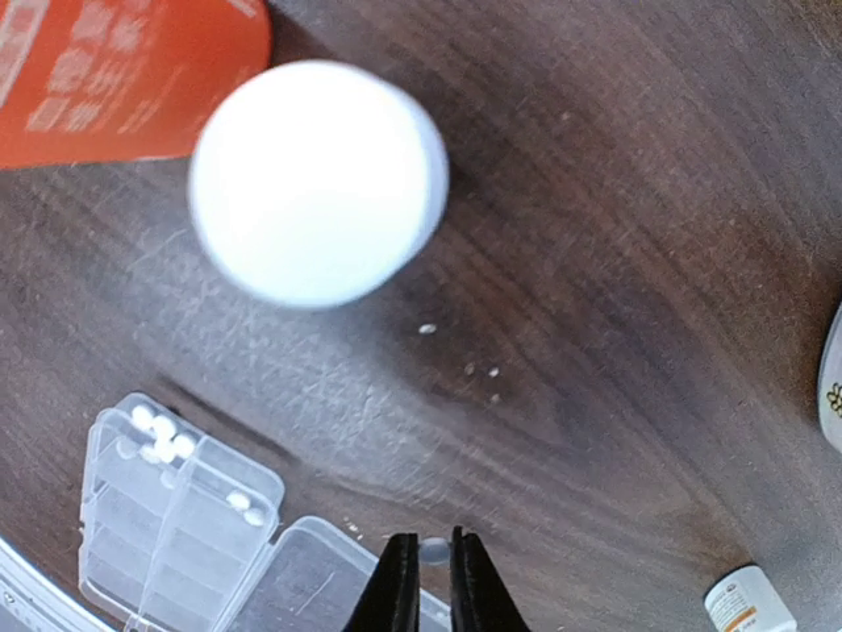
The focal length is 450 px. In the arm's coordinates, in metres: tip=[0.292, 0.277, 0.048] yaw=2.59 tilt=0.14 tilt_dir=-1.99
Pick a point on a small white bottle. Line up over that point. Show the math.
Small white bottle: pixel (743, 602)
Spot straight below the gripper: (434, 552)
Gap right in the picture ≈ 0.135 m
Gap up in the picture ≈ -0.085 m
Picture right, in the arm's axes = (cos(yaw), sin(yaw)) = (cos(2.59), sin(2.59)) = (-0.852, 0.524)
Picture up, in the arm's axes = (-sin(yaw), cos(yaw)) = (-0.524, -0.852)
Move = gap right × picture right + gap up × picture up = 0.135 × (-0.852, 0.524) + (-0.085) × (-0.524, -0.852) = (-0.070, 0.143) m
Goal = tip + move = (0.292, 0.277) + (-0.070, 0.143) = (0.222, 0.420) m
Length of the move = √((-0.070)² + 0.143²) = 0.159 m
Lined up to begin with (within 0.02 m)? 0.159 ≥ 0.02, so no
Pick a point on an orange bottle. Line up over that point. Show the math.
Orange bottle: pixel (109, 79)
Spot straight below the gripper: (434, 552)
Gap right in the picture ≈ -0.044 m
Gap up in the picture ≈ 0.098 m
Picture right, in the arm's axes = (cos(yaw), sin(yaw)) = (cos(2.59), sin(2.59)) = (-0.852, 0.524)
Picture up, in the arm's axes = (-sin(yaw), cos(yaw)) = (-0.524, -0.852)
Move = gap right × picture right + gap up × picture up = -0.044 × (-0.852, 0.524) + 0.098 × (-0.524, -0.852) = (-0.014, -0.107) m
Goal = tip + move = (0.292, 0.277) + (-0.014, -0.107) = (0.278, 0.170) m
Length of the move = √((-0.014)² + (-0.107)²) = 0.108 m
Lined up to begin with (within 0.02 m)? 0.108 ≥ 0.02, so no
